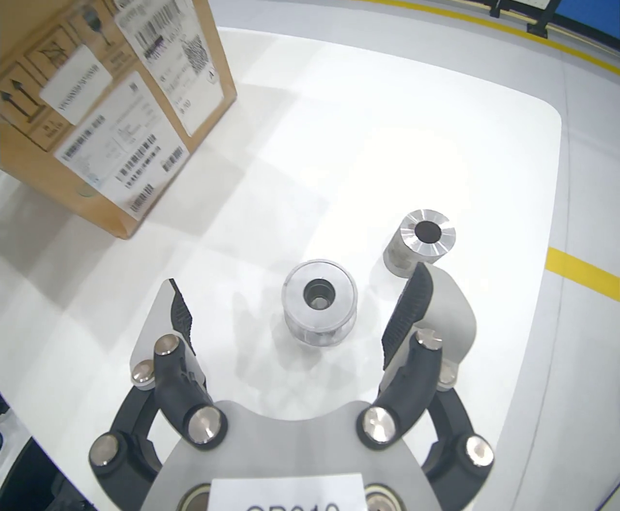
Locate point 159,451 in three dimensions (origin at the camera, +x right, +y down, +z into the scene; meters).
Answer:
(-0.118, 0.161, 0.175)

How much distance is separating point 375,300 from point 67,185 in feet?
0.84

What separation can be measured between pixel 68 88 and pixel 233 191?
14.9 cm

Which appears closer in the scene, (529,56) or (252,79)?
(252,79)

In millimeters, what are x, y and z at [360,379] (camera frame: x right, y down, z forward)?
(41, 101, 178)

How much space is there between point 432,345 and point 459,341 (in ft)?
0.04

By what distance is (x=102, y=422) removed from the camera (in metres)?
0.18

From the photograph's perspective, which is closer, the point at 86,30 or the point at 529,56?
the point at 86,30

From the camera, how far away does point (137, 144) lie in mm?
193

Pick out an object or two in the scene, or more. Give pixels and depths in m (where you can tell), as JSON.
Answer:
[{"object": "flanged metal spool", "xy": [320, 303]}, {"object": "metal cylinder", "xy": [420, 241], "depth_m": 0.167}]

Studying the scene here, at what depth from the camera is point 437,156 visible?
0.25 meters

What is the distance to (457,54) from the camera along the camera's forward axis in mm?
1307

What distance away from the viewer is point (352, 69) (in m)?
0.32

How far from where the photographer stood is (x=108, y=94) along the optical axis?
159 millimetres

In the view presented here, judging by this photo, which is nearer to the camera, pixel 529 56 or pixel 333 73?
pixel 333 73

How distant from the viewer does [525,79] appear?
118.6 centimetres

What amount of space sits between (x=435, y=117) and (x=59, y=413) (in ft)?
1.62

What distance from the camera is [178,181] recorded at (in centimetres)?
27.0
